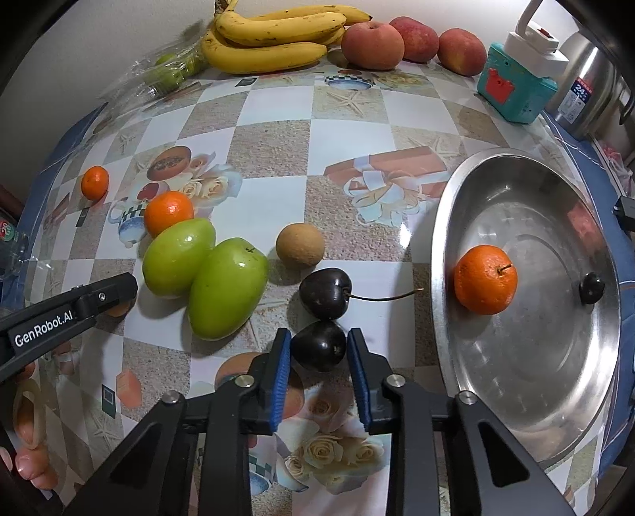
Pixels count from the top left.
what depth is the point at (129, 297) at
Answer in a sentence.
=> The depth is 129 mm.
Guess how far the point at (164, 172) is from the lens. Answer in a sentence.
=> Its depth is about 174 mm.
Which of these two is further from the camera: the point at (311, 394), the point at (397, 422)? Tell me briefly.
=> The point at (311, 394).
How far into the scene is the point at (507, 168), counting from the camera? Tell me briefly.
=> Maybe 129 mm.
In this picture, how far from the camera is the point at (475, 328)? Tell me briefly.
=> Depth: 124 mm.
